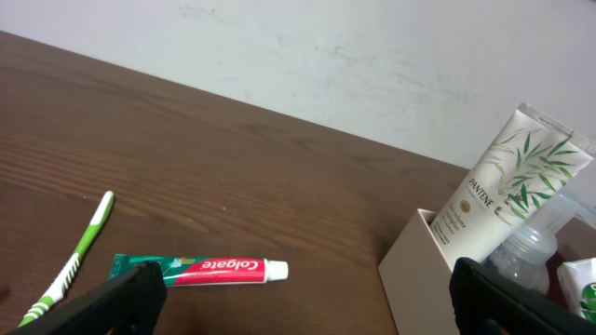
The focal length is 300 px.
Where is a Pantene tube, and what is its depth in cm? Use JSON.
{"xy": [536, 154], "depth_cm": 20.8}
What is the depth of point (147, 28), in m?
0.53
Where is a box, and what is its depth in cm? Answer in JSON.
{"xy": [414, 269], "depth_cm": 27.3}
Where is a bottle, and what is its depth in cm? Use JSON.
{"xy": [522, 254], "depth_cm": 23.7}
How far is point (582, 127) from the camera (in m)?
0.62
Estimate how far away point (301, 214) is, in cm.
37.7
